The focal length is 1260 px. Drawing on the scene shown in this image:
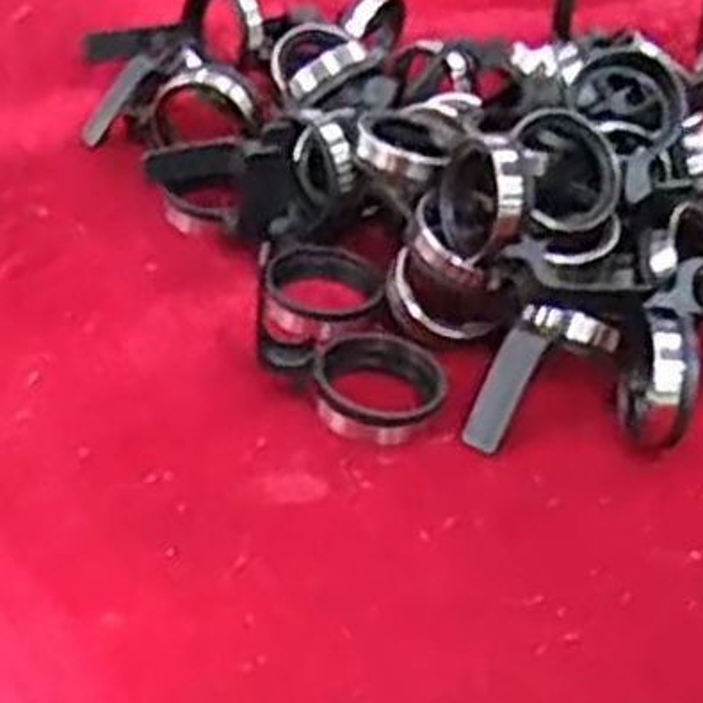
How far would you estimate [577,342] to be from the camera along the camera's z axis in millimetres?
705

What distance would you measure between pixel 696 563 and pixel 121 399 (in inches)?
11.90

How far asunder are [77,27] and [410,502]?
1.763 ft

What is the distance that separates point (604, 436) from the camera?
68.8 centimetres

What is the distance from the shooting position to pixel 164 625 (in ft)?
1.784

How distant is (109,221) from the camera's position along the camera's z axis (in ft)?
2.610

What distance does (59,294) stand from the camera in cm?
72.4

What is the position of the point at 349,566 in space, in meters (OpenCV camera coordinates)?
(-0.001, 0.101, 0.587)

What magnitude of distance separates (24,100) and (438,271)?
344mm

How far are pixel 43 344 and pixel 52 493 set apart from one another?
11.1 cm

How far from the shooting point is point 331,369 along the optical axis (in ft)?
2.236

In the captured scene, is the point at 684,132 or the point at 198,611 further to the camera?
the point at 684,132

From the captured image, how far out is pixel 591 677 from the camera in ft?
1.839

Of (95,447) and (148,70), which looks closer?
(95,447)

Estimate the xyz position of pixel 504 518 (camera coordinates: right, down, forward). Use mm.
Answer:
(77, 84, 631)

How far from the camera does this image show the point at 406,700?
0.533 m

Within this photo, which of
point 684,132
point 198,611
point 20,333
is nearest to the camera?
point 198,611

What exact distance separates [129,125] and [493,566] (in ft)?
1.368

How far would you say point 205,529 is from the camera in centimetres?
58.9

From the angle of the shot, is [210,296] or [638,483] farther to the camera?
[210,296]

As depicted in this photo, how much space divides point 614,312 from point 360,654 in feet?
0.836

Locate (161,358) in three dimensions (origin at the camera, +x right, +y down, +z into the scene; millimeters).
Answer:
(-105, 4, 694)

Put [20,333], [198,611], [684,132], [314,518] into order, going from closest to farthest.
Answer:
[198,611], [314,518], [20,333], [684,132]
